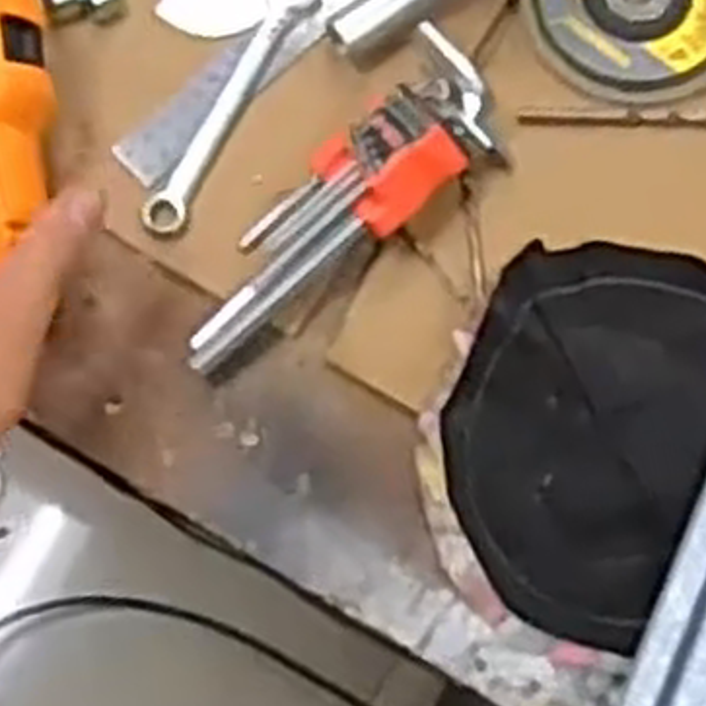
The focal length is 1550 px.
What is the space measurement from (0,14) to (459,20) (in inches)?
7.96

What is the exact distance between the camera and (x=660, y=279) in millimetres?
636

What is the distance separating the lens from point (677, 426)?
0.621m

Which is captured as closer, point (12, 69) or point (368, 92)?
point (12, 69)

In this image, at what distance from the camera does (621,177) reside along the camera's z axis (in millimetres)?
662

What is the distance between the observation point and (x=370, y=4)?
0.664 metres

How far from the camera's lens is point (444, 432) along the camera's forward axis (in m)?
0.639

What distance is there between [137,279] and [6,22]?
120mm

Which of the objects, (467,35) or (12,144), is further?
(467,35)

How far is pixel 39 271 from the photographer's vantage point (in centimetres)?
55.5

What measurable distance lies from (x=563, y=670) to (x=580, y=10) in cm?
27.9

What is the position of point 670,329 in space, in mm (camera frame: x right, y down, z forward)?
(127, -10, 626)

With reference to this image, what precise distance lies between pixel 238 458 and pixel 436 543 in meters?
0.089

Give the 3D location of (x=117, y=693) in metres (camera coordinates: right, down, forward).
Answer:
(-0.185, 0.266, 1.244)

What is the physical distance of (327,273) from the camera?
0.649 meters

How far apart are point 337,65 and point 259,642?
0.690 m

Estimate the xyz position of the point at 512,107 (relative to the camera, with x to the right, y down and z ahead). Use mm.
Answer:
(70, -107, 670)

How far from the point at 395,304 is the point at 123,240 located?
12.0cm

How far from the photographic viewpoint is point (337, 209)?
64.3 centimetres

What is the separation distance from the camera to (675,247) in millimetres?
650
